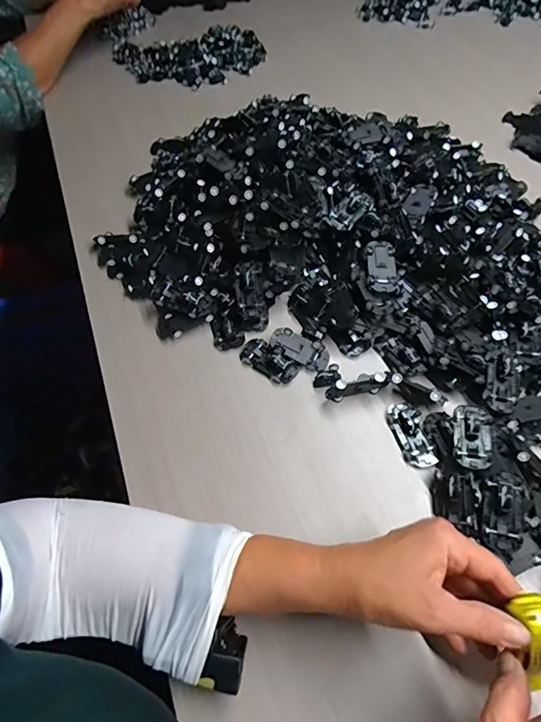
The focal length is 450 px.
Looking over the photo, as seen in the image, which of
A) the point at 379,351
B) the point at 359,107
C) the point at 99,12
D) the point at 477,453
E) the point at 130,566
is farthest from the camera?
the point at 99,12

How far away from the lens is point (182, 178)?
0.584 metres

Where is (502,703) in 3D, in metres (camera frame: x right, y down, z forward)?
(0.139, 0.205, 0.267)

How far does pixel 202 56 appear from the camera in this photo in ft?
2.579

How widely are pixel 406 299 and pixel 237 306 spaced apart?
0.601 ft

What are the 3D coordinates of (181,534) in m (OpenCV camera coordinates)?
(-0.067, 0.130, 0.334)

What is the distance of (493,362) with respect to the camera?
0.428 metres

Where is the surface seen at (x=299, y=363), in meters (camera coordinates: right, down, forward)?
(0.031, 0.003, 0.469)

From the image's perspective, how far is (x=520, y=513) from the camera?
1.204 feet

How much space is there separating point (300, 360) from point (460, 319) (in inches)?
6.46

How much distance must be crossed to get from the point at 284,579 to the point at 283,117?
527 millimetres

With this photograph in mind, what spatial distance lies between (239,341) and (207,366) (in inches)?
1.70

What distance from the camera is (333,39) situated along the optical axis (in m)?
0.855

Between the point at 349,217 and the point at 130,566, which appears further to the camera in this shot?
the point at 349,217

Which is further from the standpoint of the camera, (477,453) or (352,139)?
(352,139)

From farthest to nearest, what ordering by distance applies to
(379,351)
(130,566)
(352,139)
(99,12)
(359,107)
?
(99,12) > (359,107) > (352,139) > (379,351) > (130,566)

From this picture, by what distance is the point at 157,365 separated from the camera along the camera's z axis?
484mm

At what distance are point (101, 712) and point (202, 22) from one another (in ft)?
3.755

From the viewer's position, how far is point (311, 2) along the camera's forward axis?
3.117 feet

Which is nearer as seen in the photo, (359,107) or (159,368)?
(159,368)

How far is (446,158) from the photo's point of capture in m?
0.587

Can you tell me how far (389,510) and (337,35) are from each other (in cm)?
89.8

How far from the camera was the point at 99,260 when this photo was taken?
0.564 meters
